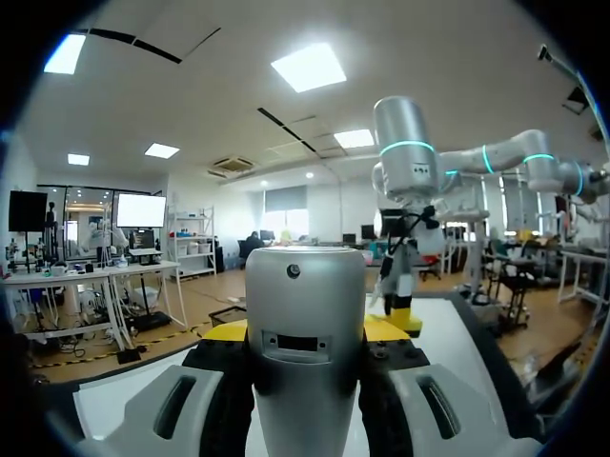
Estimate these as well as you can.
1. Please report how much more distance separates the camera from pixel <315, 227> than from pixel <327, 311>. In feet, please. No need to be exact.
17 ft
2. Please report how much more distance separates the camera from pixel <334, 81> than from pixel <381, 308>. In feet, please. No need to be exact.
3 ft
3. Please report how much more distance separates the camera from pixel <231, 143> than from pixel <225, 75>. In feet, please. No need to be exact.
5 ft
